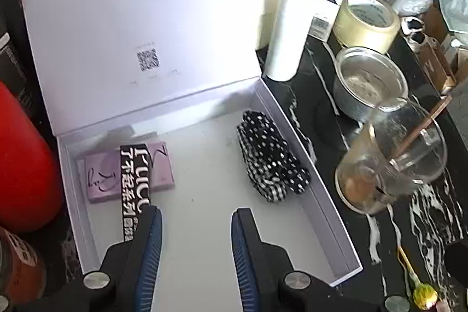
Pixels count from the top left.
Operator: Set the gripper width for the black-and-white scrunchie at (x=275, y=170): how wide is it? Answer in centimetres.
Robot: 4.8 centimeters
